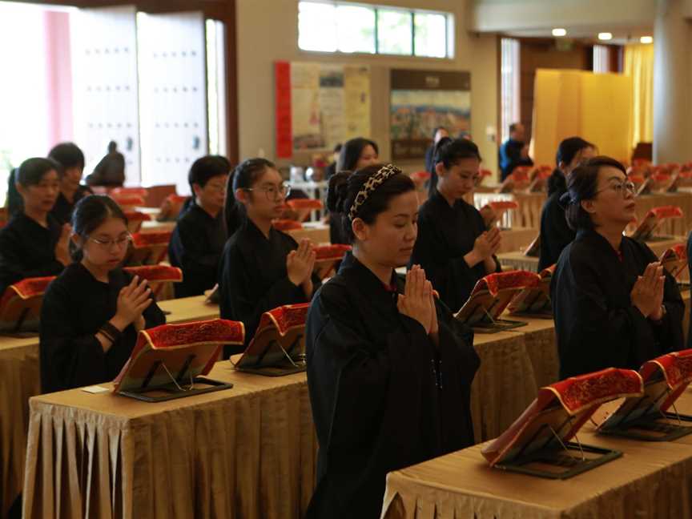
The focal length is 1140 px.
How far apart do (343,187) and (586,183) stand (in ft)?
3.39

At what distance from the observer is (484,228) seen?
5258 millimetres

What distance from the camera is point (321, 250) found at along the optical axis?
5.21 m

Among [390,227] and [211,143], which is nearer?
[390,227]

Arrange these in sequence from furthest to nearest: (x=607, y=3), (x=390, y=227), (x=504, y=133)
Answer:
(x=504, y=133), (x=607, y=3), (x=390, y=227)

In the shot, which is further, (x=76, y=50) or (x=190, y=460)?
(x=76, y=50)

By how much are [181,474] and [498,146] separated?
16832 millimetres

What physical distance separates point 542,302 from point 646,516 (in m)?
2.38

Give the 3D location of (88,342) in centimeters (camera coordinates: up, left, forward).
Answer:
(-28, 87, 384)

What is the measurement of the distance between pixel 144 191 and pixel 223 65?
3771 mm

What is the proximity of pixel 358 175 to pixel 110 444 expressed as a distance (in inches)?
39.9

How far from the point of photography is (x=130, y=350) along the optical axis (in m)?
3.95

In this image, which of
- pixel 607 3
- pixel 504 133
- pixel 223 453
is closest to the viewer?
pixel 223 453

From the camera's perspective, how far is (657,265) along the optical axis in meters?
3.51

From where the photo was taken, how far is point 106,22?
13.6 meters

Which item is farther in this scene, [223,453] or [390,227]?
[223,453]

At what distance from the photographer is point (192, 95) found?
1429 cm

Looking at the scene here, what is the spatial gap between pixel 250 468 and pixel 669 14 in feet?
47.4

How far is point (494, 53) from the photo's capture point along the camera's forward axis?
62.3 ft

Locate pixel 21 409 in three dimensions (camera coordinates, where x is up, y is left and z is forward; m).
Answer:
(-0.56, 1.22, 4.26)

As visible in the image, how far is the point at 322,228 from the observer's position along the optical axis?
28.0ft

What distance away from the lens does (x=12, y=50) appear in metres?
15.9

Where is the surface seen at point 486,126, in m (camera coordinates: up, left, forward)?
(2.23, -2.37, 19.17)
